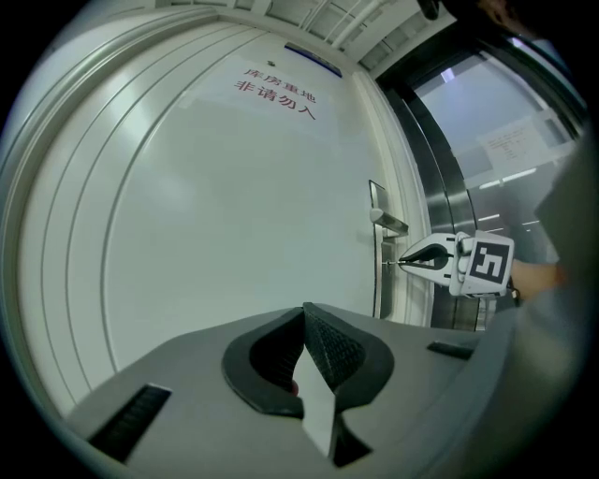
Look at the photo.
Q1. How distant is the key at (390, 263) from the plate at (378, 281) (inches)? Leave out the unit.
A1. 2.2

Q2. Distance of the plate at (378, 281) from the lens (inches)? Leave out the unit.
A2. 10.5

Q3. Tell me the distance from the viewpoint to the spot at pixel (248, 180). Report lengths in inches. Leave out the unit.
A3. 6.9

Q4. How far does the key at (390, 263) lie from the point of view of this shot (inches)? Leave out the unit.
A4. 11.3

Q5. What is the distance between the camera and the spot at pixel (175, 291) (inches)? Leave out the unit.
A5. 4.6

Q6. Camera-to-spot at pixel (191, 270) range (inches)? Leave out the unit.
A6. 5.1

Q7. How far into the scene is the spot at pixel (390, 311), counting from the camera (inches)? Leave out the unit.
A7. 10.9

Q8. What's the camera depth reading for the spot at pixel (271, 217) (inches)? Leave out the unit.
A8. 7.3

